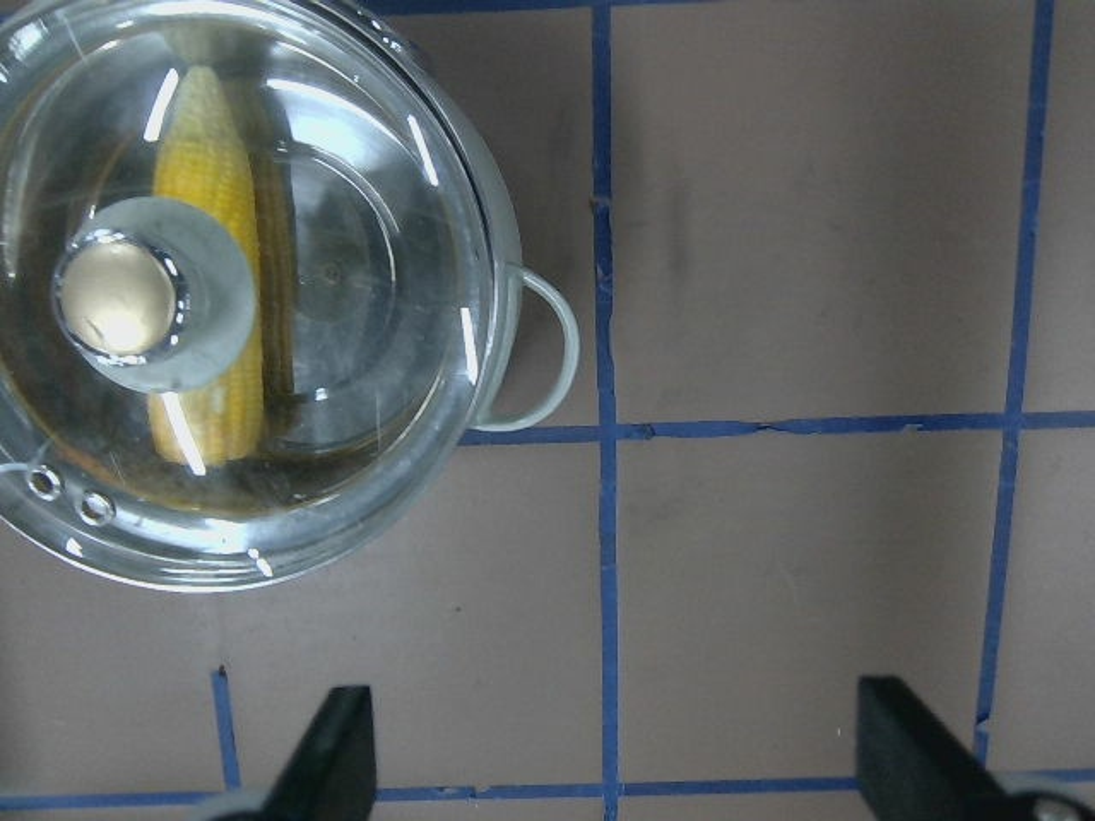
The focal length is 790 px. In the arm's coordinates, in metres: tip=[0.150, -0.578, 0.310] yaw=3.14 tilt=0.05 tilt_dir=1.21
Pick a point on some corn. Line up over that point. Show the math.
Corn: pixel (202, 170)
Going straight down, the gripper lands at: (582, 438)
Error right in the picture: about -0.170 m
Error up in the picture: about 0.141 m
Picture right, in the arm's axes = (cos(yaw), sin(yaw)) = (cos(3.14), sin(3.14)) = (-1.000, 0.002)
Picture up, in the arm's axes = (-sin(yaw), cos(yaw)) = (-0.002, -1.000)
Move = error right * picture right + error up * picture up = -0.170 * (-1.000, 0.002) + 0.141 * (-0.002, -1.000) = (0.170, -0.141) m
New position = tip + move = (0.150, -0.578) + (0.170, -0.141) = (0.320, -0.719) m
Length of the move = sqrt(0.170^2 + (-0.141)^2) = 0.221 m
Already lined up (within 0.02 m)? 0.221 >= 0.02, so no
